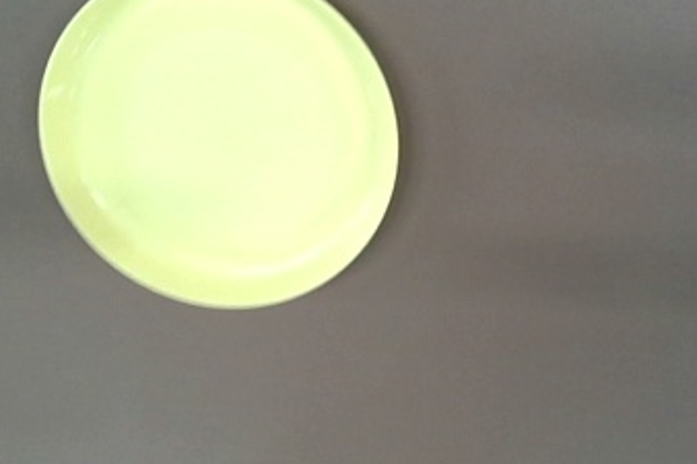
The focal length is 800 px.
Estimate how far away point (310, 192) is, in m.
0.434
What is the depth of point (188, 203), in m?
0.441
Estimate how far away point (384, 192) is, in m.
0.426
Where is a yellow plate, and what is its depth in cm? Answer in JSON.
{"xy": [219, 122], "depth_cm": 42.2}
